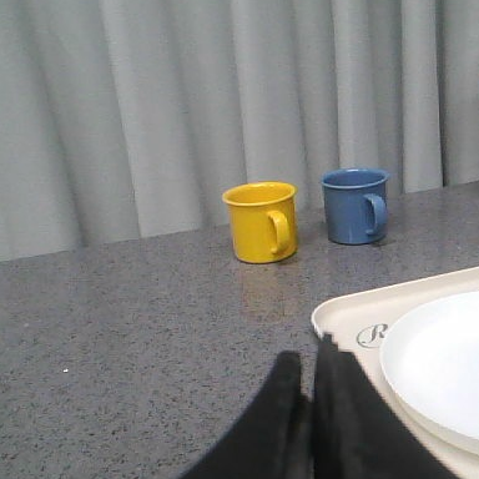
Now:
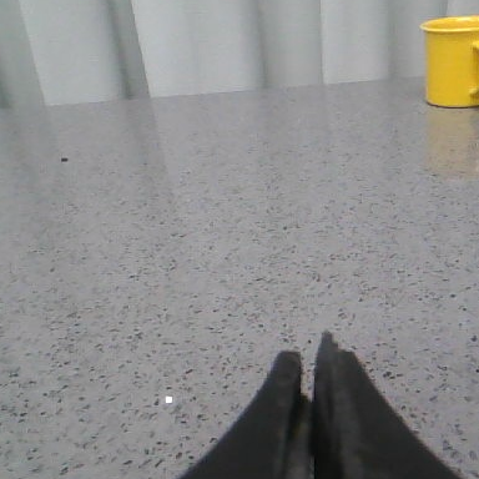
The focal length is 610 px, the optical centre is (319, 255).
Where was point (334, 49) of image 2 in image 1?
[148, 207]
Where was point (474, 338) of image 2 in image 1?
out of view
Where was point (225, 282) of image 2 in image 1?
out of view
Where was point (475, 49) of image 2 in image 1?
[270, 218]
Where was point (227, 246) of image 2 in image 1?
[59, 467]
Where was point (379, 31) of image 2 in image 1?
[188, 189]
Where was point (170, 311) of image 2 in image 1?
out of view
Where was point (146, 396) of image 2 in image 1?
out of view
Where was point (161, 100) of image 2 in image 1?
out of view
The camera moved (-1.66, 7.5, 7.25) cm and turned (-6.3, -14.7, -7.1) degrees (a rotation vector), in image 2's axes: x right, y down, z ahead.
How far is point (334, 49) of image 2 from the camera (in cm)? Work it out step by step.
Same point in image 1: (148, 207)
Lens distortion: small
With the camera's turn undone = (148, 207) rotated by (6.3, 14.7, 7.1) degrees = (318, 131)
Disparity in y = 131 − 49 = 82 px
Pixels from centre = 131 − 255 = -124 px
Depth = (focal length × move down − pixels from centre × move ahead) ÷ disparity = (610 × 7.5 − (-124) × 7.25) ÷ 82 = (4575 − (-899)) ÷ 82 = 5474 ÷ 82 = 66.8 cm
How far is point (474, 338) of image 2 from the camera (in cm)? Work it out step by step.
Same point in image 1: out of view, so can't triangulate
Depth ≈ 24.1 cm
